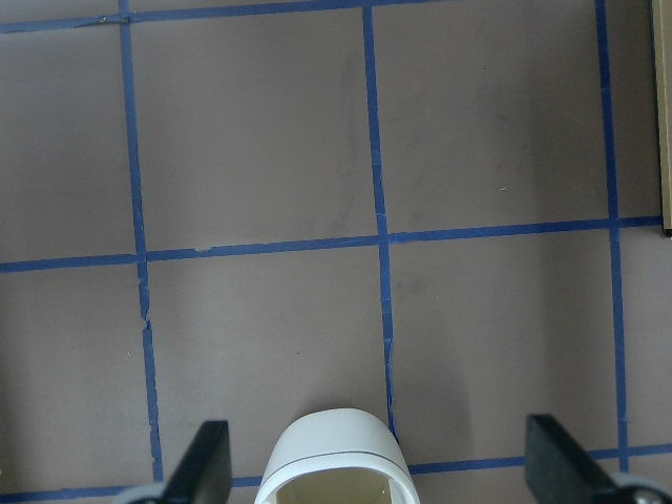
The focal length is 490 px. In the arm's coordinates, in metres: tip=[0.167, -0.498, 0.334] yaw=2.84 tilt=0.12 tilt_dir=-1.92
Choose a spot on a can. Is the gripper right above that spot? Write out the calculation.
Can: at (333, 461)
Spot straight below the gripper: (350, 317)
Error right in the image ≈ -0.019 m
Error up in the image ≈ -0.098 m
Image right, in the arm's axes = (cos(yaw), sin(yaw)) = (cos(2.84), sin(2.84)) = (-0.955, 0.297)
Image up, in the arm's axes = (-sin(yaw), cos(yaw)) = (-0.297, -0.955)
Move = error right × image right + error up × image up = -0.019 × (-0.955, 0.297) + (-0.098) × (-0.297, -0.955) = (0.047, 0.088) m
Target = tip + move = (0.167, -0.498) + (0.047, 0.088) = (0.214, -0.410) m
Distance to move = √(0.047² + 0.088²) = 0.100 m
Lined up (within 0.02 m)? 0.100 ≥ 0.02, so no
